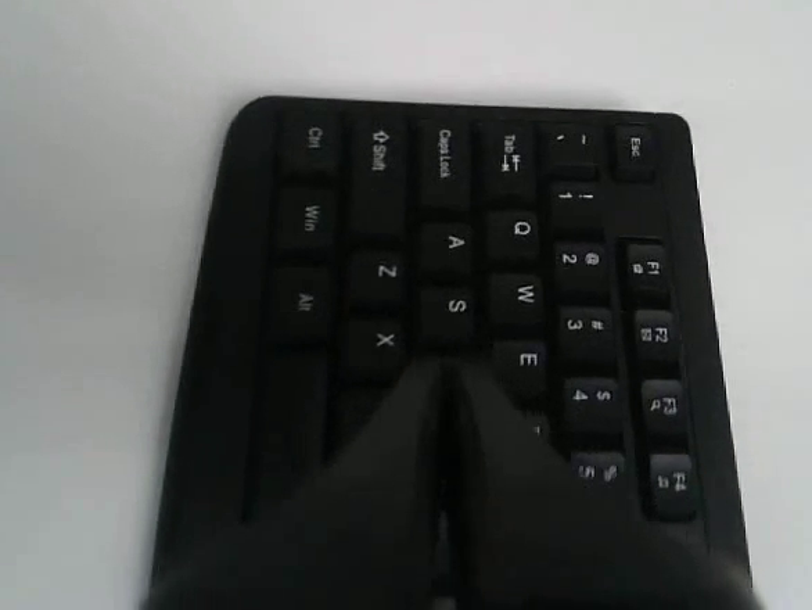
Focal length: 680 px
1. How far is the keyboard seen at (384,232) laterally from where the fingertips are? Tell me briefly.
Roughly 1.5 centimetres to the left.
2. Going 4 centimetres along the direction the fingers point: short of the keyboard still? Return a boolean.
true
